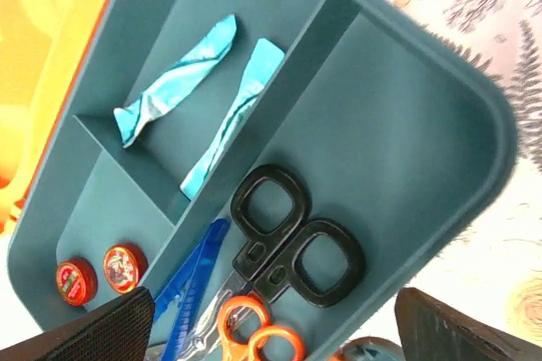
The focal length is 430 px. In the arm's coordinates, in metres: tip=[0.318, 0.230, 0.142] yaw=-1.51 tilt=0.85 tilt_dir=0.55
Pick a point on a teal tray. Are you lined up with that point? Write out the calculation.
Teal tray: at (410, 129)
Going straight down, the gripper lands at: (306, 282)
Error right in the image: about 0.037 m
Error up in the image: about 0.058 m
Image right, in the arm's axes = (cos(yaw), sin(yaw)) = (cos(-1.51), sin(-1.51)) = (0.061, -0.998)
Image up, in the arm's axes = (-sin(yaw), cos(yaw)) = (0.998, 0.061)
Move = error right * image right + error up * image up = 0.037 * (0.061, -0.998) + 0.058 * (0.998, 0.061) = (0.060, -0.033) m
Goal = tip + move = (0.318, 0.230) + (0.060, -0.033) = (0.378, 0.197) m
Distance to move = sqrt(0.060^2 + (-0.033)^2) = 0.068 m
Lined up (within 0.02 m)? 0.068 >= 0.02, so no
